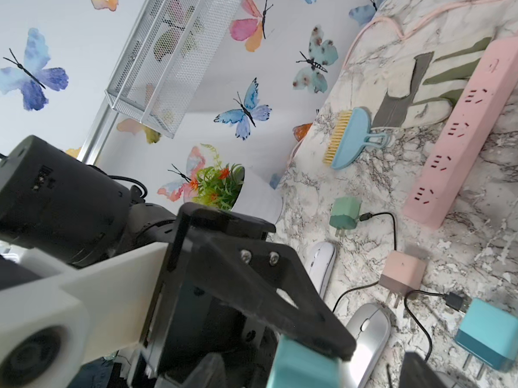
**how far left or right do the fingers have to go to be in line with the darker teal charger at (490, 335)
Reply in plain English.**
Relative to the jaws, the side-to-side position of the darker teal charger at (490, 335) is 6.2 inches right.

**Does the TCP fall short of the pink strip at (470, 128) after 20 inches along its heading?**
No

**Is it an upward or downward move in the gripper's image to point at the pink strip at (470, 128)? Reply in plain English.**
As shown by the wrist cam, the gripper reaches the pink strip at (470, 128) in aim by moving up.

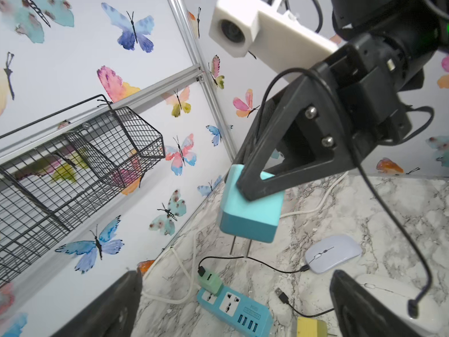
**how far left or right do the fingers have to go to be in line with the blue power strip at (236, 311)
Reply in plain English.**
Relative to the jaws, the side-to-side position of the blue power strip at (236, 311) is 0.4 inches right.

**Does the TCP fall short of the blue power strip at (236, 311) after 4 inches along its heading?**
Yes

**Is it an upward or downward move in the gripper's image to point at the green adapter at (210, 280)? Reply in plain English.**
As shown by the wrist cam, the gripper reaches the green adapter at (210, 280) in aim by moving down.

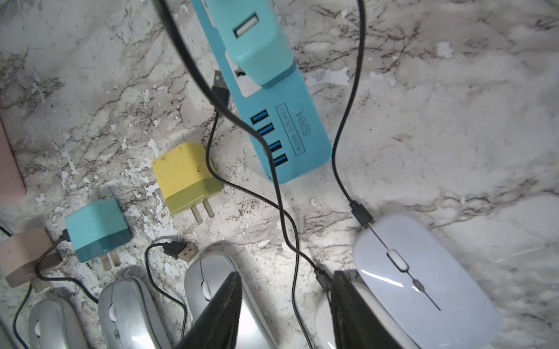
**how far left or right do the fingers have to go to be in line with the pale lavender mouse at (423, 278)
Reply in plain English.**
Relative to the jaws, the side-to-side position of the pale lavender mouse at (423, 278) is 4.0 inches right.

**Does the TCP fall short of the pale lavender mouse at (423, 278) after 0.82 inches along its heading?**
Yes

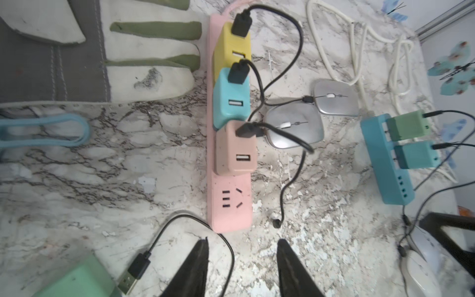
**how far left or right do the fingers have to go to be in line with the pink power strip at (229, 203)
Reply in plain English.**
Relative to the jaws, the side-to-side position of the pink power strip at (229, 203) is 0.4 inches left.

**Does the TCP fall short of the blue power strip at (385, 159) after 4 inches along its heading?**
Yes

